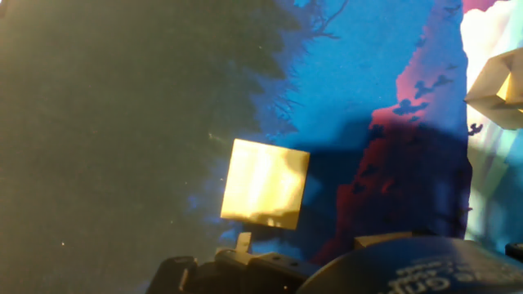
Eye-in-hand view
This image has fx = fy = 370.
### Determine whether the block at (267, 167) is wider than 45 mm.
yes

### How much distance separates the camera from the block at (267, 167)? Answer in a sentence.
The z-distance from the camera to the block at (267, 167) is 278 mm.

